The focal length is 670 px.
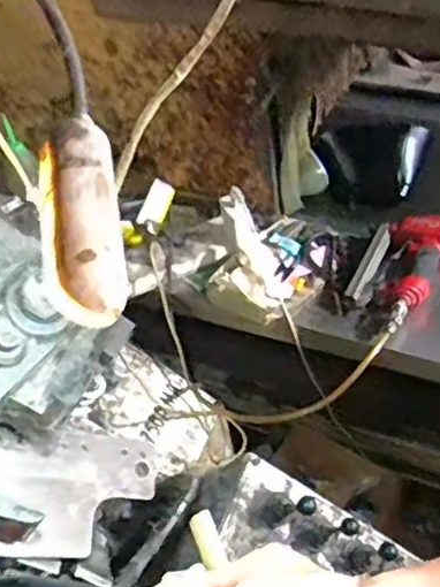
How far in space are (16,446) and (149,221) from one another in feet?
2.420

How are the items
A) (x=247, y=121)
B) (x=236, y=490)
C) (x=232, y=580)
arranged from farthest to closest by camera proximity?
(x=247, y=121), (x=236, y=490), (x=232, y=580)

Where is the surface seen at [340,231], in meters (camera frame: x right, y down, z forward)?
(0.208, -0.102, 1.143)

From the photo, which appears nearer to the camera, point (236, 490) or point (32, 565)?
point (32, 565)

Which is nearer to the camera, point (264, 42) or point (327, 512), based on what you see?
point (327, 512)

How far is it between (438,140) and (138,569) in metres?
0.921

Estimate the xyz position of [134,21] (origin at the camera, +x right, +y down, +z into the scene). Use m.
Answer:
(-0.120, -0.393, 1.051)

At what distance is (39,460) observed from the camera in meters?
0.469

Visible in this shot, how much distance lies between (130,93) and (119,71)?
36 mm

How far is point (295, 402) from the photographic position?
1.549 m

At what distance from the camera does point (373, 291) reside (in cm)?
100.0

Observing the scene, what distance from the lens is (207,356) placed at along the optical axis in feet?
5.128

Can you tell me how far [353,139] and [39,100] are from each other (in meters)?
0.570

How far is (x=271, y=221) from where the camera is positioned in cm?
118.7

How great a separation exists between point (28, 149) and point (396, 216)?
68.5 cm

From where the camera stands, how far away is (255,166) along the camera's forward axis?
3.722 ft

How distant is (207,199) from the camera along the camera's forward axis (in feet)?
4.001

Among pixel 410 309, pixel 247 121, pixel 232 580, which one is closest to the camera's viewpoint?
pixel 232 580

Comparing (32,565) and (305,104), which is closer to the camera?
(32,565)

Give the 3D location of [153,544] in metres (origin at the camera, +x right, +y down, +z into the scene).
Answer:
(-0.067, 0.258, 0.667)

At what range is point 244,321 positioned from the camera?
1.041m

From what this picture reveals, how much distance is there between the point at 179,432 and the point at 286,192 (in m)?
0.446

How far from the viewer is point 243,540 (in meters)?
0.753
